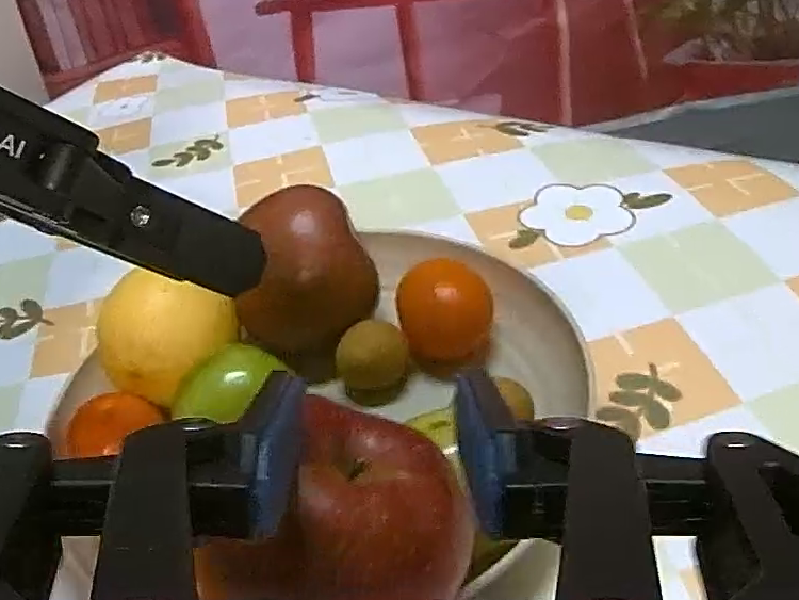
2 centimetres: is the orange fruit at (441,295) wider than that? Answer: yep
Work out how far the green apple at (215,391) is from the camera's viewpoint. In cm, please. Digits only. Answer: 24.8
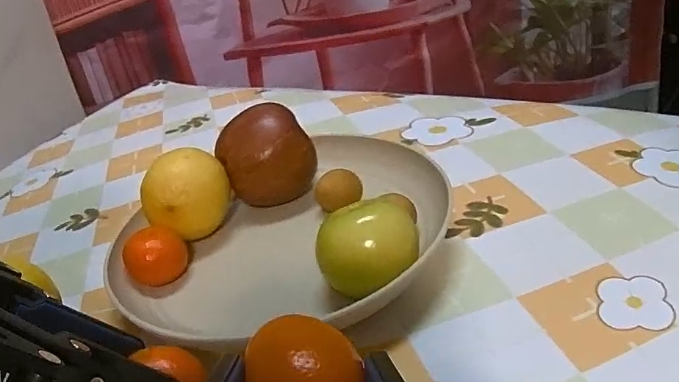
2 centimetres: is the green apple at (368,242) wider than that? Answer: yep
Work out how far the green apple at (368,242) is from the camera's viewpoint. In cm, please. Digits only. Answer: 23.8
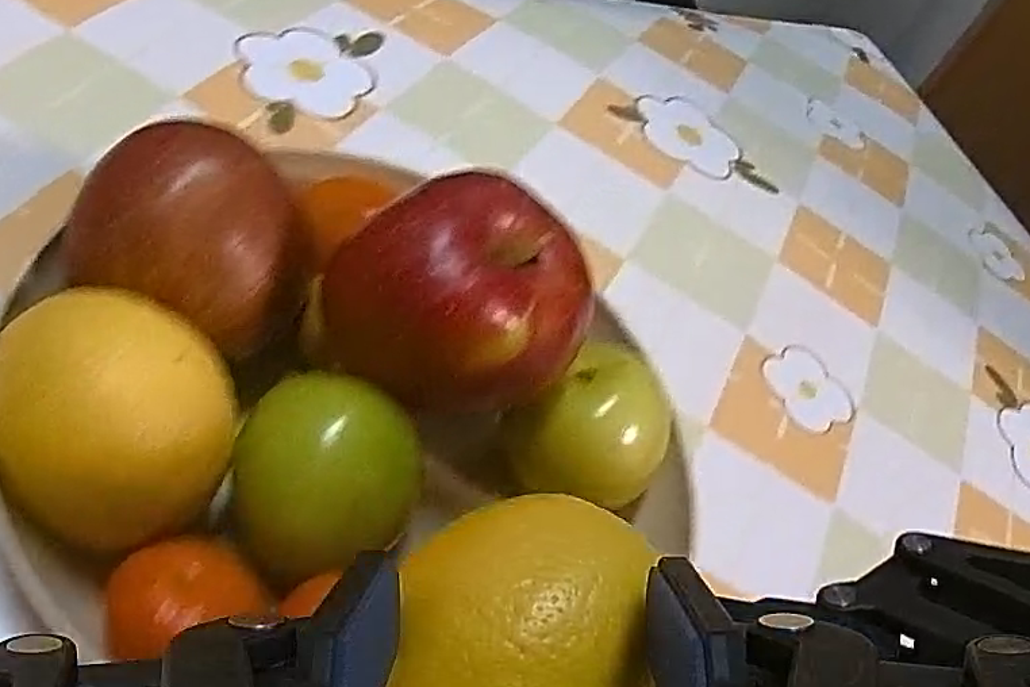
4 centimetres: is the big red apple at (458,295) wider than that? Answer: yep
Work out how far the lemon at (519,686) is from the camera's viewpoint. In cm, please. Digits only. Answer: 14.5
